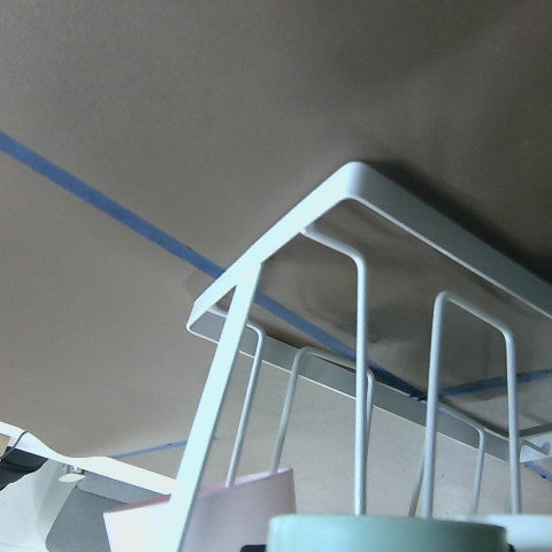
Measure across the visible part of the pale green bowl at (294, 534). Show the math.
Physical size ≈ 5.2 cm
Opposite edges: (269, 533), (505, 533)
Size in pixels = 505 - 269 = 236 px
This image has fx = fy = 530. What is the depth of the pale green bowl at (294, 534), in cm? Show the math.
Depth = focal length * physical size / size in pixels = 530 * 5.2 / 236 = 11.7 cm
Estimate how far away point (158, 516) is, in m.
0.19
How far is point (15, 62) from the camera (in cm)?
15.2
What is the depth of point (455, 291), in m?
0.22
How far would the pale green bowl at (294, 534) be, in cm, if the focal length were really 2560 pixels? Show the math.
Depth = focal length * physical size / size in pixels = 2560 * 5.2 / 236 = 56.4 cm
